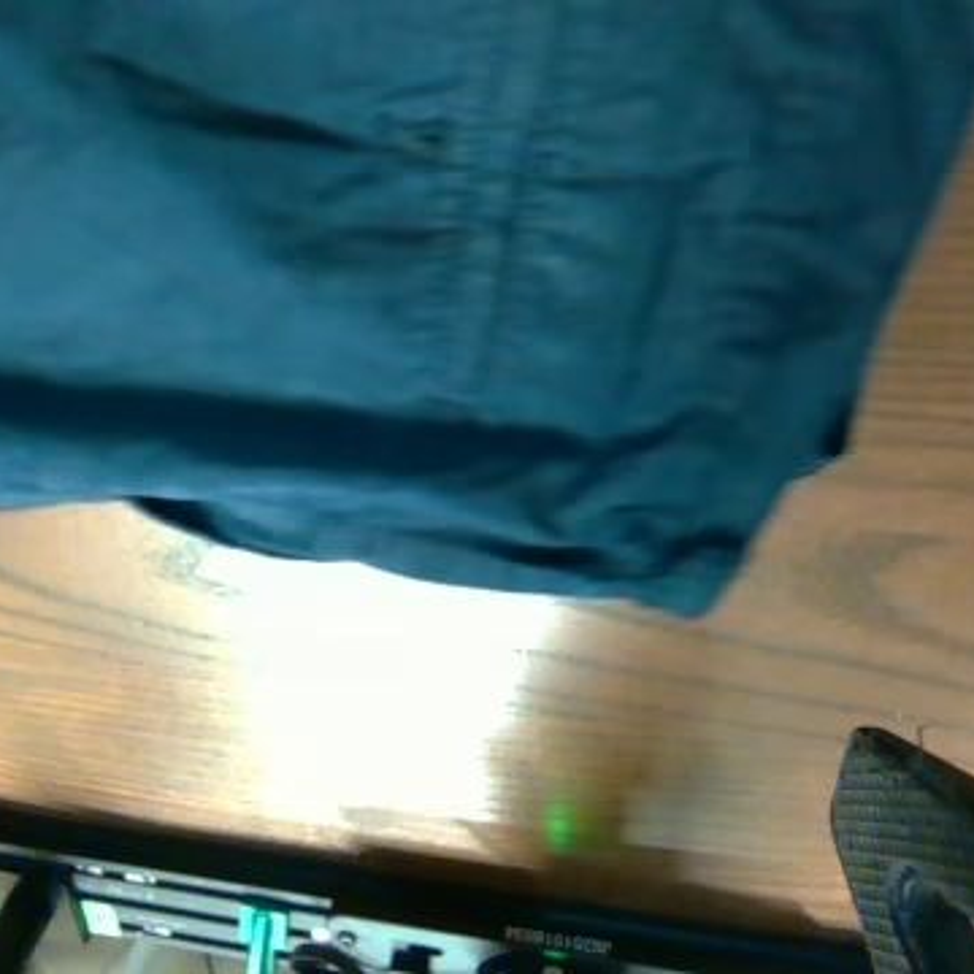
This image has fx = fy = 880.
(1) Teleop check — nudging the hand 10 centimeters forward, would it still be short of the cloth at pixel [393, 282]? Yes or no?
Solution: Yes
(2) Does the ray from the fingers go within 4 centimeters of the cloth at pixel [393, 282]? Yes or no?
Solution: Yes
